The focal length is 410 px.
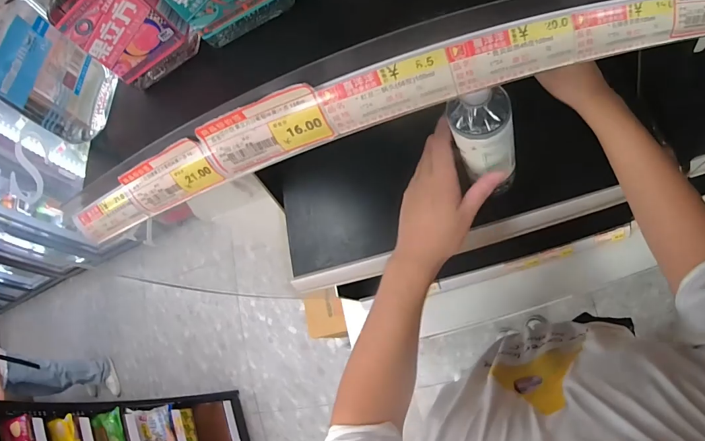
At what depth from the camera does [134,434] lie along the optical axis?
1.301 meters

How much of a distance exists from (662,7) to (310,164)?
526 millimetres

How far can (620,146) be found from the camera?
352 millimetres

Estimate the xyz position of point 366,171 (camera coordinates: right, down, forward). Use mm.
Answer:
(19, -70, 584)

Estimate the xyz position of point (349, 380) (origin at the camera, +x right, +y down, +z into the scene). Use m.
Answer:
(-0.010, 0.182, 0.441)

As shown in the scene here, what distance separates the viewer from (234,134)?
206 millimetres

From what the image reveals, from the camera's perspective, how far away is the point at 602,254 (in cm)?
68.0

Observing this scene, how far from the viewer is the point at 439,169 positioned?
0.414 m

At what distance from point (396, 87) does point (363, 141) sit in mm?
407

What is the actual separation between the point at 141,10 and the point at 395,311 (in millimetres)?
359

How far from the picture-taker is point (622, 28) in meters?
0.148

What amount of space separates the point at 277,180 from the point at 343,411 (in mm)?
360

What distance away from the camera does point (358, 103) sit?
19.1 cm

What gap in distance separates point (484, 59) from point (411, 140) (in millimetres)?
395

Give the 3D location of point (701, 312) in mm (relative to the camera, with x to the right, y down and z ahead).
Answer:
(310, 89, 258)

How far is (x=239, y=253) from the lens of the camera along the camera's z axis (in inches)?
90.24

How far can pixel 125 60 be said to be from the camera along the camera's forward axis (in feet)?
0.780
